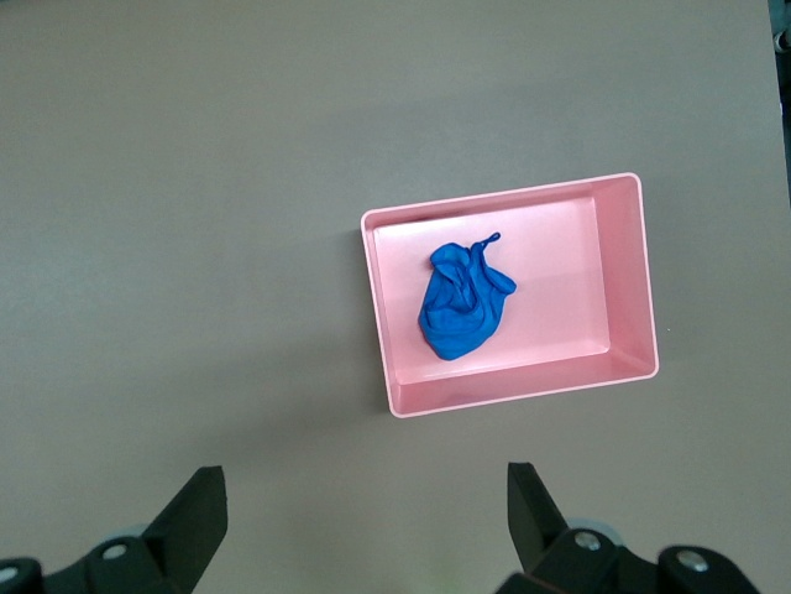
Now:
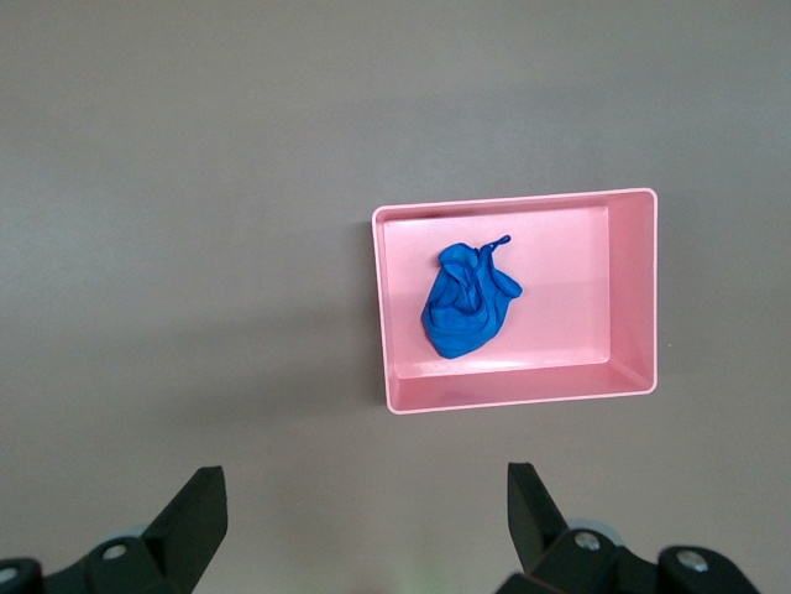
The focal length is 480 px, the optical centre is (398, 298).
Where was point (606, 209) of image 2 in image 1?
[592, 199]
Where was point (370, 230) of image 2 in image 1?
[360, 237]
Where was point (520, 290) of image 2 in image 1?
[514, 285]
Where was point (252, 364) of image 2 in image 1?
[253, 380]
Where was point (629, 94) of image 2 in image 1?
[604, 86]
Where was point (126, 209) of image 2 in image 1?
[117, 235]
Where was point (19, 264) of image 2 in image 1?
[13, 297]
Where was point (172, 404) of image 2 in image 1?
[174, 427]
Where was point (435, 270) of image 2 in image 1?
[428, 272]
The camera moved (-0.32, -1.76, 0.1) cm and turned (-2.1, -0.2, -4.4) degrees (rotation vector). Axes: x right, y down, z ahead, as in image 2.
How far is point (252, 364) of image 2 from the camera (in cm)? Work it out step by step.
Match in image 1: (253, 380)
Lens distortion: small
Corrected for the turn = (253, 380) rotated by (2.1, 0.2, 4.4) degrees = (250, 351)
Parallax in y = 351 - 364 = -13 px
Pixels from centre = 351 - 298 = 53 px
Depth = (focal length * move down - pixels from centre * move ahead) / parallax = (480 * (-1.76) - 53 * 0.1) / (-13) = (-844.8 - 5.3) / (-13) = -850.1 / (-13) = 65.4 cm
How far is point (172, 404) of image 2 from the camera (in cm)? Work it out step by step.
Match in image 1: (174, 427)
Lens distortion: small
Corrected for the turn = (174, 427) rotated by (2.1, 0.2, 4.4) degrees = (169, 391)
Parallax in y = 391 - 404 = -13 px
Pixels from centre = 391 - 298 = 93 px
Depth = (focal length * move down - pixels from centre * move ahead) / parallax = (480 * (-1.76) - 93 * 0.1) / (-13) = (-844.8 - 9.3) / (-13) = -854.1 / (-13) = 65.7 cm
